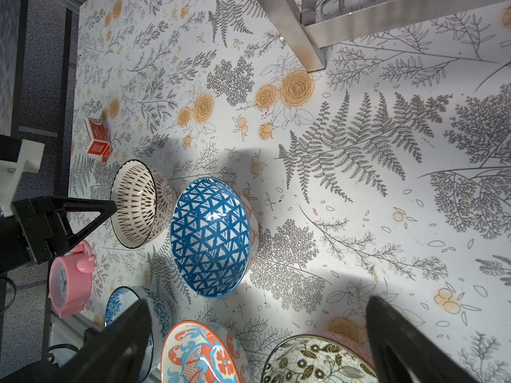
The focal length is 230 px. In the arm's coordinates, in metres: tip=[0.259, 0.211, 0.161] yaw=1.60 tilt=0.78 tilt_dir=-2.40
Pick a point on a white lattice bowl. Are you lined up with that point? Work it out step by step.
White lattice bowl: at (143, 196)
Spot straight below the gripper: (343, 250)
Offset right in the picture ≈ -0.298 m
Offset up in the picture ≈ 0.051 m
Picture right, in the arm's axes = (cos(yaw), sin(yaw)) = (cos(1.60), sin(1.60)) = (-0.029, 1.000)
Picture up, in the arm's axes = (-sin(yaw), cos(yaw)) = (-1.000, -0.029)
Move = offset right * picture right + offset up * picture up = -0.298 * (-0.029, 1.000) + 0.051 * (-1.000, -0.029) = (-0.042, -0.299) m
Target = tip + move = (0.259, 0.211) + (-0.042, -0.299) = (0.217, -0.088) m
Length of the move = sqrt((-0.042)^2 + (-0.299)^2) = 0.302 m
Lined up (within 0.02 m)? 0.302 >= 0.02, so no
